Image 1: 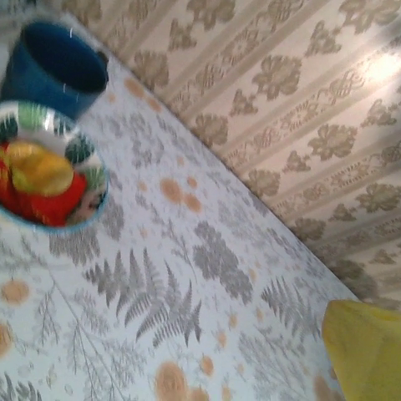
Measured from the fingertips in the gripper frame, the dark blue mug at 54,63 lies 106 mm to the left, 54 mm up and 299 mm forward.
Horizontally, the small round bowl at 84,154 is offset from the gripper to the left.
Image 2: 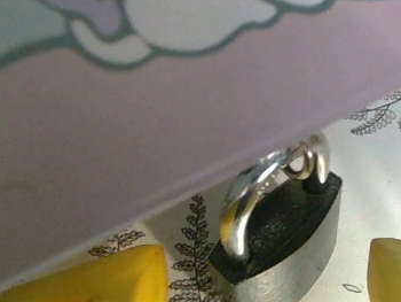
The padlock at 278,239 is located 6 mm from the end effector's fingertips.
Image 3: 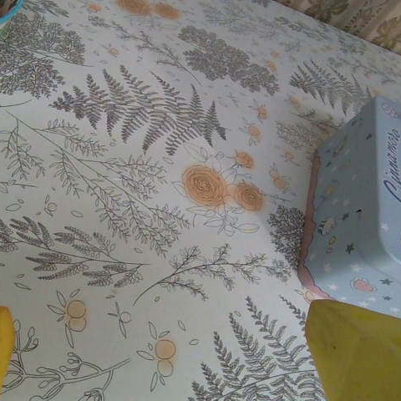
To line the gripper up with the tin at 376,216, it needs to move 138 mm to the right.
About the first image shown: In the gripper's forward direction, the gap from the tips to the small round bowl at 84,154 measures 235 mm.
